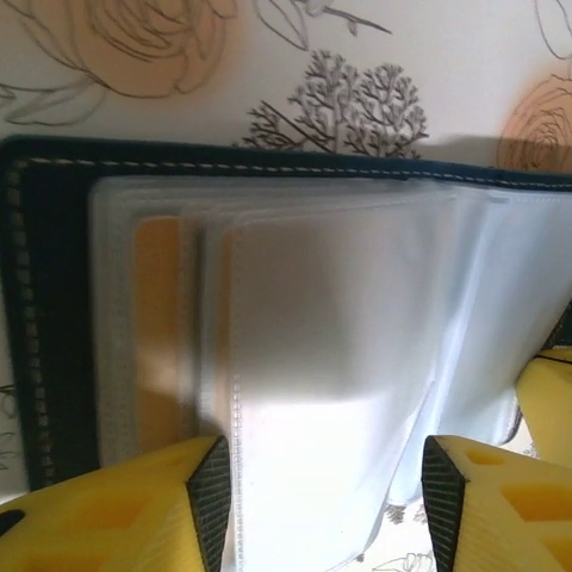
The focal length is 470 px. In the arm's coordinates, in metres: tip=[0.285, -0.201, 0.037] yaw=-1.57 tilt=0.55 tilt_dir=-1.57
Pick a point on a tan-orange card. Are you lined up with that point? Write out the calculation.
Tan-orange card: at (157, 335)
Where the gripper would land: (296, 419)
Error right in the image: about -0.025 m
Error up in the image: about 0.028 m
Image right, in the arm's axes = (cos(yaw), sin(yaw)) = (cos(-1.57), sin(-1.57)) = (0.001, -1.000)
Image up, in the arm's axes = (-sin(yaw), cos(yaw)) = (1.000, 0.001)
Move = error right * image right + error up * image up = -0.025 * (0.001, -1.000) + 0.028 * (1.000, 0.001) = (0.028, 0.025) m
New position = tip + move = (0.285, -0.201) + (0.028, 0.025) = (0.313, -0.176) m
Distance to move = sqrt(0.028^2 + 0.025^2) = 0.038 m
Lined up (within 0.02 m)? 0.038 >= 0.02, so no
